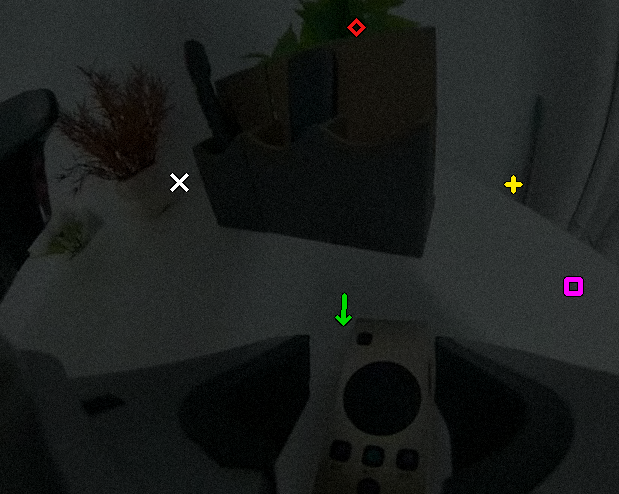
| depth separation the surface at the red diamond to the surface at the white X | 26.4 centimeters |
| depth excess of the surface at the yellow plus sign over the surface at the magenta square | 59.1 centimeters |
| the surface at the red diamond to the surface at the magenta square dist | 37.0 centimeters |
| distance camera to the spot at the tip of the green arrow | 14.3 centimeters |
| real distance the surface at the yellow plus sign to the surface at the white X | 115.0 centimeters |
